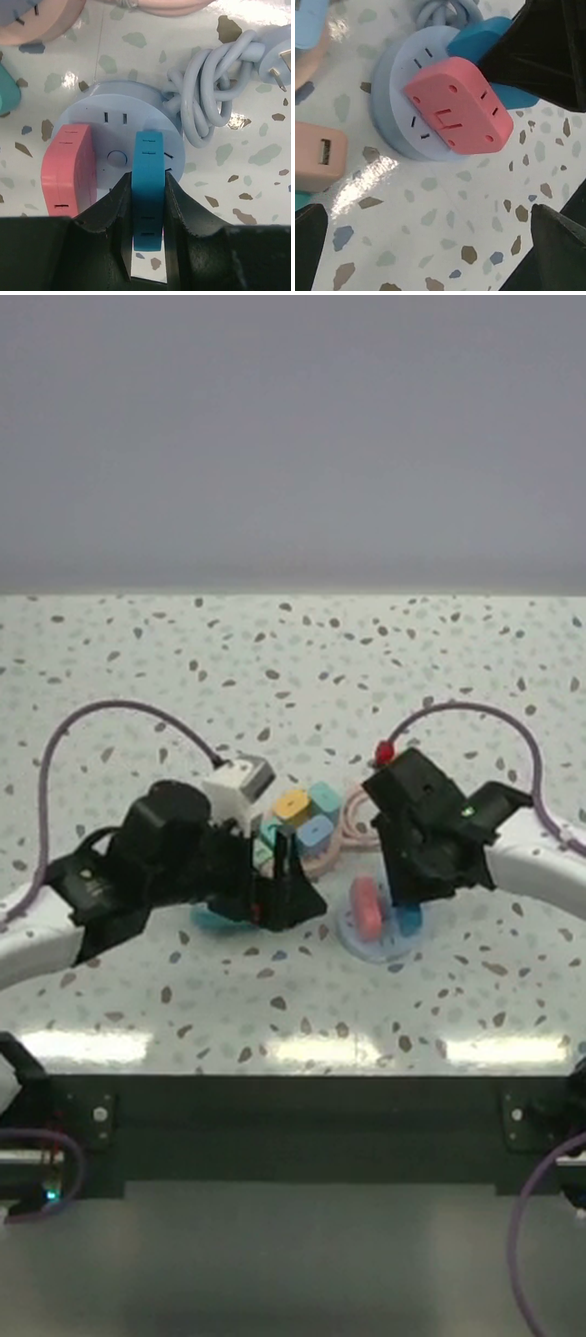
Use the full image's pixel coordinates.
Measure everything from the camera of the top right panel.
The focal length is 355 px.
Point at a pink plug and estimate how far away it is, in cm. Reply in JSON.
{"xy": [454, 110], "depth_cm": 21.8}
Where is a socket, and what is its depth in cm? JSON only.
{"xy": [395, 96], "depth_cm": 23.3}
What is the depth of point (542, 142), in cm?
36.0
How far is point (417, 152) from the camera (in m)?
0.250
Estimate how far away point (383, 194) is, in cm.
26.3
